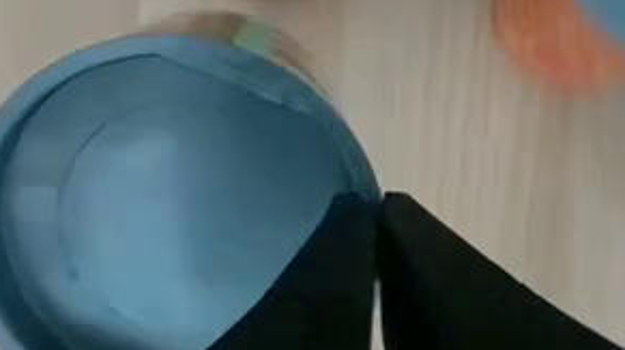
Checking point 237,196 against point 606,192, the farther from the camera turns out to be point 606,192.
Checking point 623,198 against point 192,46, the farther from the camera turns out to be point 623,198.
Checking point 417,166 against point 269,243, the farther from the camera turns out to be point 417,166.
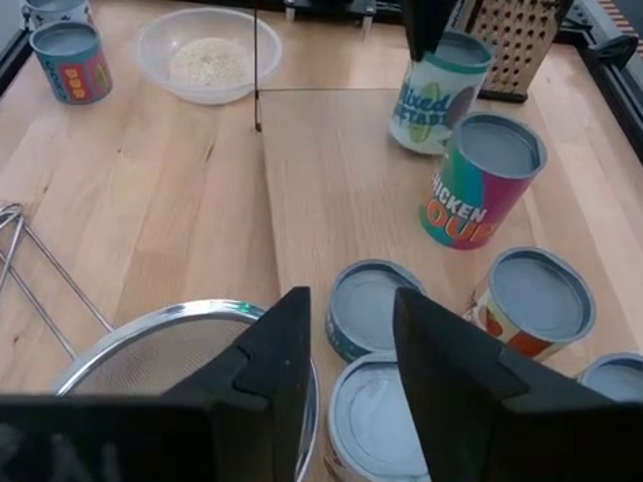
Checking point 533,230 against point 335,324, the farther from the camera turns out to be point 533,230.
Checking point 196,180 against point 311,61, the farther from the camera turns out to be point 311,61.
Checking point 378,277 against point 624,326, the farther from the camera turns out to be point 624,326.
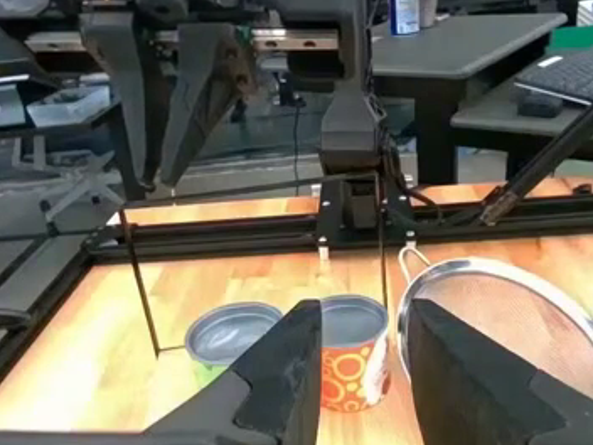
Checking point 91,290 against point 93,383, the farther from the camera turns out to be point 91,290.
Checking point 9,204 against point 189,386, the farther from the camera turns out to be point 9,204.
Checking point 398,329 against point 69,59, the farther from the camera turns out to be point 398,329.
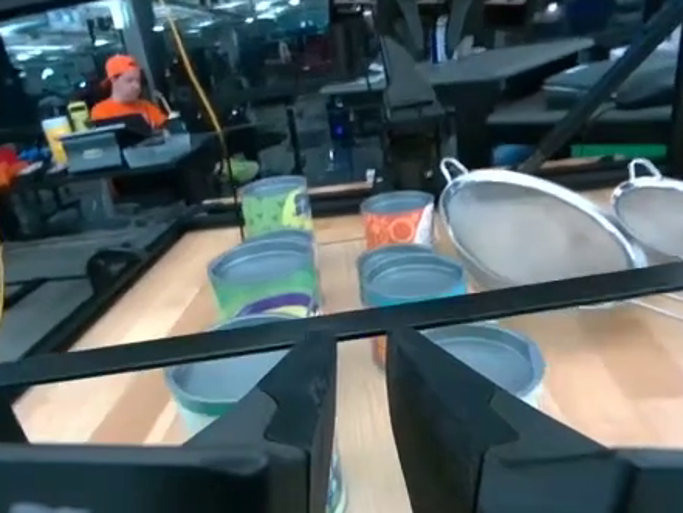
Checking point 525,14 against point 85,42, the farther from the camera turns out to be point 85,42.
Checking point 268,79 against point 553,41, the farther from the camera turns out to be point 268,79.
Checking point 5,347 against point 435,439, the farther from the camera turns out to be point 5,347.
